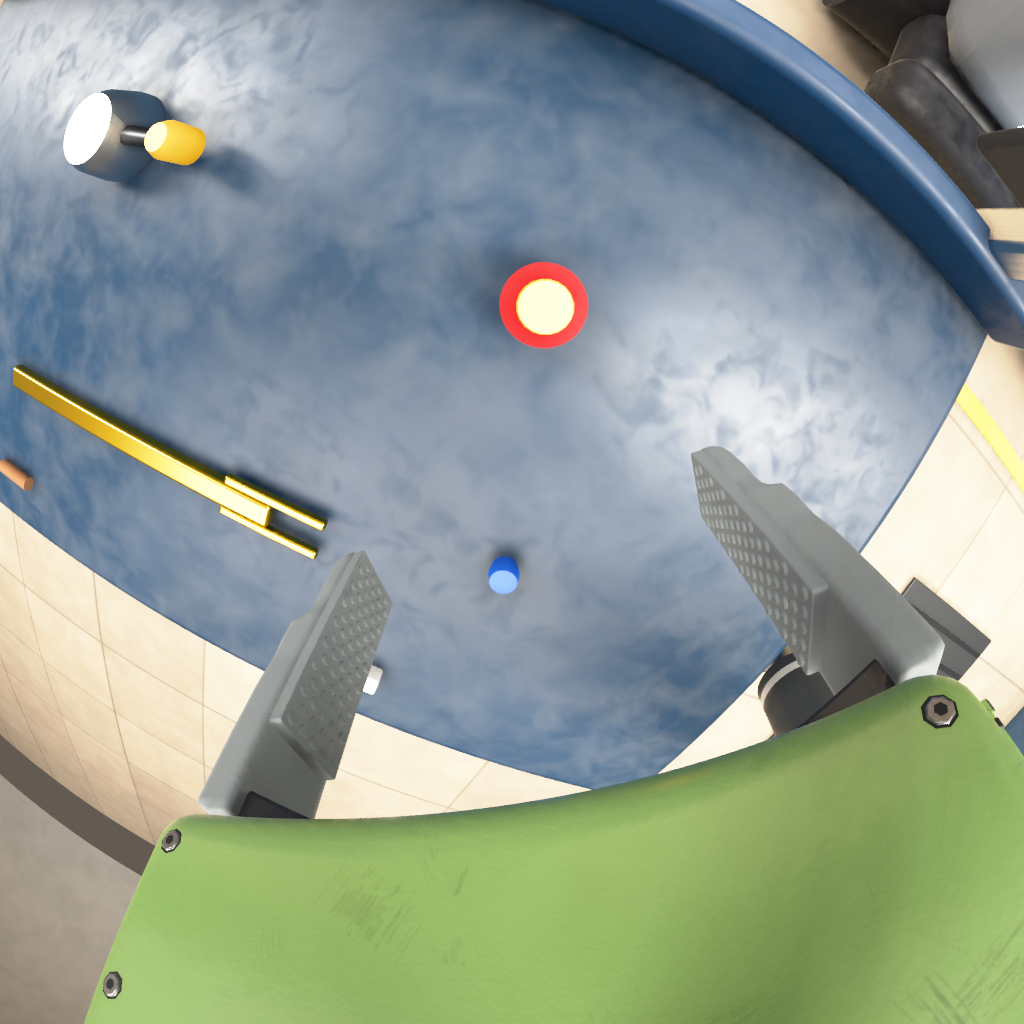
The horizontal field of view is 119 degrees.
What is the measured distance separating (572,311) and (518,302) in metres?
0.03

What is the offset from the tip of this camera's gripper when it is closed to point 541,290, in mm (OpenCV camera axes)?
(8, -110, 68)

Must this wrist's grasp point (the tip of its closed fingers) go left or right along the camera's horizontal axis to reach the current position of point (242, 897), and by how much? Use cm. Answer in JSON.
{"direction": "left", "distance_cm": 3.6}

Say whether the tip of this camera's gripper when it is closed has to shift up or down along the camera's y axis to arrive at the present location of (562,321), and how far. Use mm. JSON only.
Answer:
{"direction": "up", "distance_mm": 96}

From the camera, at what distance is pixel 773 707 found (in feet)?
1.76

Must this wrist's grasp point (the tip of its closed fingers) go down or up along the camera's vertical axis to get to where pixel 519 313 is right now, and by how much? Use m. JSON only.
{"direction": "up", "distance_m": 0.100}

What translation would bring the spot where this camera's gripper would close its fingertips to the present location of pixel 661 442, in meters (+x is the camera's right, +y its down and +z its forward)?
(0.095, -0.053, 0.174)

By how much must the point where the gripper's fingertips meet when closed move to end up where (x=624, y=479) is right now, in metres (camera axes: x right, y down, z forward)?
(0.072, -0.029, 0.187)

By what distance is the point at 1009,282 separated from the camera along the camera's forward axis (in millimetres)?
181

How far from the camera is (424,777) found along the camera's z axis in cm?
185.5

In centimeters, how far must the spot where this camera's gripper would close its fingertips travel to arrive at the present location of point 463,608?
25.4

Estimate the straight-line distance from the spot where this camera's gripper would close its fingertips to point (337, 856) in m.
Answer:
0.11

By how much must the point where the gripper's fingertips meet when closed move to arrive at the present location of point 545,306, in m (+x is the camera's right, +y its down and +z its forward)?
(0.010, -0.103, 0.071)

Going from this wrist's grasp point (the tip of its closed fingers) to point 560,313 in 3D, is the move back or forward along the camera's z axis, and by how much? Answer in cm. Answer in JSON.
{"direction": "forward", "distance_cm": 7.3}

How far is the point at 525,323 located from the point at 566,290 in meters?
0.03

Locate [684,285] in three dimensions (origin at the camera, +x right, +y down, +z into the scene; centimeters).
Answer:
(10.8, -14.2, 27.4)

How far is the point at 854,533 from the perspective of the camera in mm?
343

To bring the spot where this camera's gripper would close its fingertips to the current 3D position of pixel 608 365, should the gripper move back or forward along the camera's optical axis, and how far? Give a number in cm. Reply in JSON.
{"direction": "forward", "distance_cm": 15.4}

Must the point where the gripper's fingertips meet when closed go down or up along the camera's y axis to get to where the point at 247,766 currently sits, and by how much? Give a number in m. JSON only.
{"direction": "down", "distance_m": 0.042}

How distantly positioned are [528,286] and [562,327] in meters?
0.03
